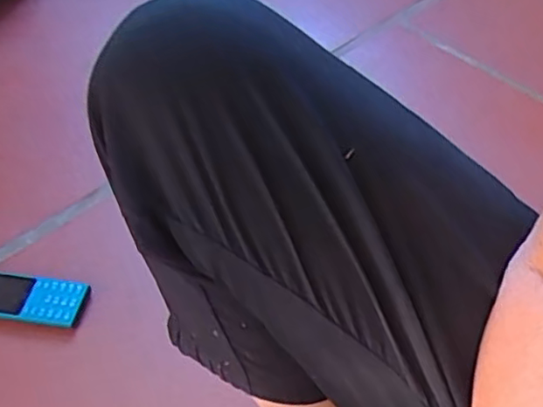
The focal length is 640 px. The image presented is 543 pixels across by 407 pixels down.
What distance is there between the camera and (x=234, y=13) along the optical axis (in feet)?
0.94

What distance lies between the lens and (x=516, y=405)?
26.9cm

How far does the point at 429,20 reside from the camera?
3.503 ft

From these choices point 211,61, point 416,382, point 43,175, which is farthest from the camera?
point 43,175

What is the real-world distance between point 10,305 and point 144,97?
18.50 inches

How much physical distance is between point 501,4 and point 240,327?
3.383 feet

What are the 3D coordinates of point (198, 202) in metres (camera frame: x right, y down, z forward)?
(-0.031, -0.001, 0.275)

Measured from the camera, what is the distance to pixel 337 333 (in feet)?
0.97

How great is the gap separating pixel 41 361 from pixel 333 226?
1.517ft

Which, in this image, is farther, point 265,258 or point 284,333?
point 284,333

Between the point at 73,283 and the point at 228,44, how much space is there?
0.47 meters

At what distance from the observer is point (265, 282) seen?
11.21 inches

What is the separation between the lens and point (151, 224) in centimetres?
27.8

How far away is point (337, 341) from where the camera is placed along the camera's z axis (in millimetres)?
299

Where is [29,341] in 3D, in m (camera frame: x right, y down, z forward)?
(-0.241, 0.138, 0.645)

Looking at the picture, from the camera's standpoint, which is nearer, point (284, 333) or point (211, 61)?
point (211, 61)

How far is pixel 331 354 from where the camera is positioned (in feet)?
1.01

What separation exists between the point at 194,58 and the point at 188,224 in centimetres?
7.1

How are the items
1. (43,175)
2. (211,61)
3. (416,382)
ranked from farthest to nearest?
(43,175), (416,382), (211,61)

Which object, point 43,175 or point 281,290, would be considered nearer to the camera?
point 281,290

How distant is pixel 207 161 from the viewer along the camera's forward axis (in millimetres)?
272

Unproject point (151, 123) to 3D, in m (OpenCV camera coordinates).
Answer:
(-0.050, -0.034, 0.271)

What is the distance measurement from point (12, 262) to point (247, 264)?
1.659 feet
